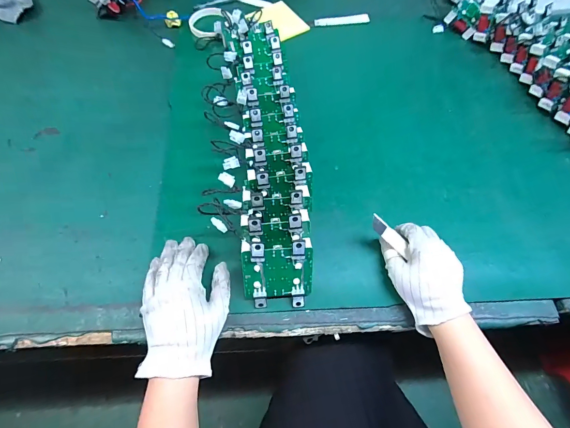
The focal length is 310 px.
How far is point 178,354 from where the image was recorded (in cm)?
34.5

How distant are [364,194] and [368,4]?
51.2cm

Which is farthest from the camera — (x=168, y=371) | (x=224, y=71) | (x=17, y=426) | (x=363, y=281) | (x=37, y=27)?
(x=17, y=426)

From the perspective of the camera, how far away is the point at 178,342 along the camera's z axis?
0.35m

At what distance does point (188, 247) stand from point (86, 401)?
3.103ft

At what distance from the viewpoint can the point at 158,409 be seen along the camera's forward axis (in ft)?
1.09

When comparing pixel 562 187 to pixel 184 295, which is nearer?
pixel 184 295

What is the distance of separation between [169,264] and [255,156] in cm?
17.8

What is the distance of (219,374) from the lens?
101.2 centimetres

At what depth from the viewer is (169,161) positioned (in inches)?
19.98

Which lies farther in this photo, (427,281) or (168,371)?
(427,281)

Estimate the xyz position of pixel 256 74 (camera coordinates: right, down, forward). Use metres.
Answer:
(-0.046, -0.228, 0.509)

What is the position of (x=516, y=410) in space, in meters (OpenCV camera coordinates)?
(0.238, 0.202, 0.320)

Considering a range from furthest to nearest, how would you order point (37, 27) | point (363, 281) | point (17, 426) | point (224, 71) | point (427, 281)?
point (17, 426), point (37, 27), point (224, 71), point (363, 281), point (427, 281)

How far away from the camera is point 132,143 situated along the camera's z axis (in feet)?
1.72

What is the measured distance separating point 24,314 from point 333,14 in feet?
2.56

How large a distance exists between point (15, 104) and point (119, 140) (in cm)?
21.7

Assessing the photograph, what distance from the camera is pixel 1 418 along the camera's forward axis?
95.3cm

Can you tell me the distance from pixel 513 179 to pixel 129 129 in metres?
0.64

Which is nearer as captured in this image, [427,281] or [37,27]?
[427,281]

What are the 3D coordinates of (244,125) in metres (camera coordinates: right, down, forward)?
(-0.060, -0.130, 0.457)

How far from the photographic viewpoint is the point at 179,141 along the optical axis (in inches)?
20.64

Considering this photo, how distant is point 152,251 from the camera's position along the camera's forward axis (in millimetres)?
438
